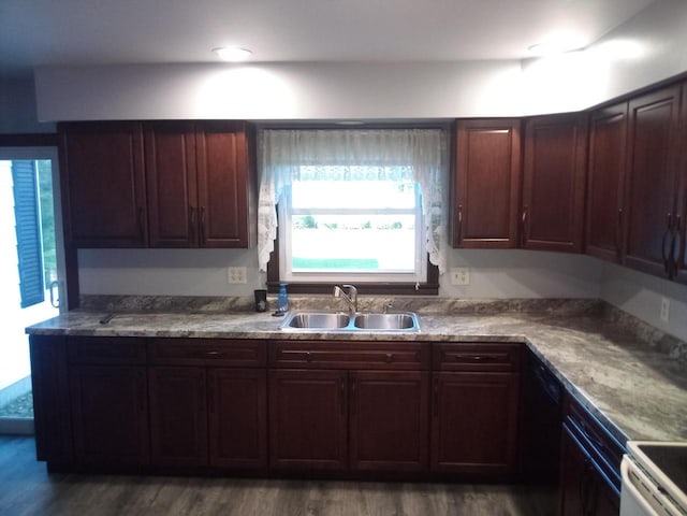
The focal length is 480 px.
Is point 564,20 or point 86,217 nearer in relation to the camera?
point 564,20

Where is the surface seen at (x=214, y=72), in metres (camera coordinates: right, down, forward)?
(-0.80, -1.14, 2.97)

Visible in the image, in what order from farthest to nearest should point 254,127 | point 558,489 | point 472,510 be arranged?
1. point 254,127
2. point 472,510
3. point 558,489

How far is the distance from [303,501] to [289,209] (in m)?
1.83

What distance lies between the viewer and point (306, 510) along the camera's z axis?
263 centimetres

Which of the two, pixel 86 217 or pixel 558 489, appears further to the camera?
pixel 86 217

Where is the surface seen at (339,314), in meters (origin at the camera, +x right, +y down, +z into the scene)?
(-0.03, 0.38, 3.22)

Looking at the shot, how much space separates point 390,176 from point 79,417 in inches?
96.2

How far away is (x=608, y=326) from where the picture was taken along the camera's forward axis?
288 cm

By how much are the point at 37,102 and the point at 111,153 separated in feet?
1.92

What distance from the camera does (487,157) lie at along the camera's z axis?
294cm

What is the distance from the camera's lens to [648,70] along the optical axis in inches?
81.0

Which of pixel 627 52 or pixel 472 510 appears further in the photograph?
pixel 472 510

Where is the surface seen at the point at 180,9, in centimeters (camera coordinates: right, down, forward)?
(-69, -106, 206)

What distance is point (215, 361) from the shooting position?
2.81 m

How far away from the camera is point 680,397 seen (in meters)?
1.87

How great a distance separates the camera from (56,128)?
10.4ft

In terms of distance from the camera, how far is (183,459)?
2.88m

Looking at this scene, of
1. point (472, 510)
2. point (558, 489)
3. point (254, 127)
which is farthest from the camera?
point (254, 127)

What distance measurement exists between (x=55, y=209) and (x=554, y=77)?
3.34 meters

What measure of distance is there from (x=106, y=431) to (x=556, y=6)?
3257 mm

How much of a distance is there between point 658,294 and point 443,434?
4.51 ft

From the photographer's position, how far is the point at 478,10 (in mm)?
2090
